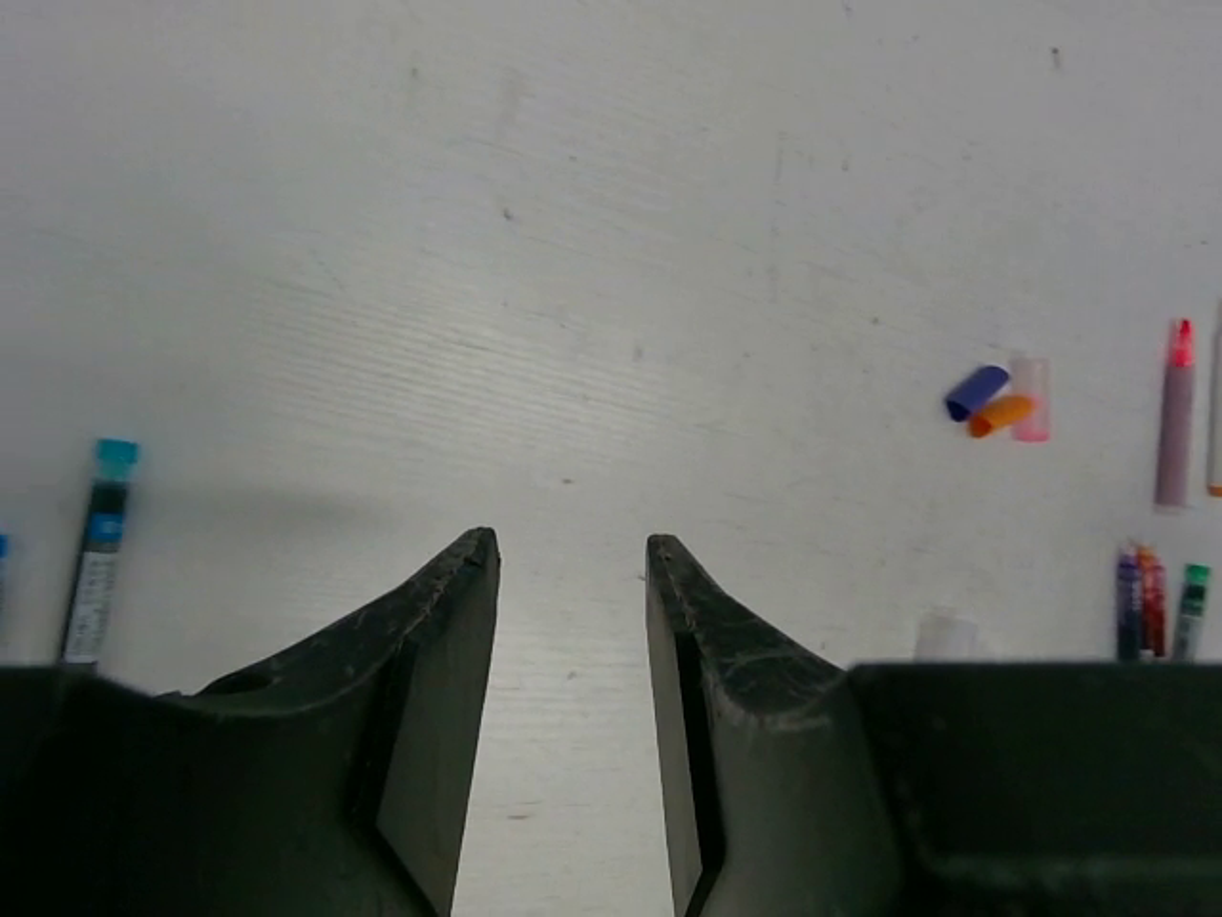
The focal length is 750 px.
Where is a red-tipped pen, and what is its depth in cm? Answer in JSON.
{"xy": [1175, 409], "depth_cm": 39.9}
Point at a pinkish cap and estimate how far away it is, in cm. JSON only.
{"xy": [1032, 426], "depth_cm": 35.3}
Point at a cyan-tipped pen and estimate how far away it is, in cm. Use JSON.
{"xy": [96, 545], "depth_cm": 19.9}
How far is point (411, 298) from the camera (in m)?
0.231
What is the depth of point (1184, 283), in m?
0.400
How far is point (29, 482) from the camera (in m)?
0.195
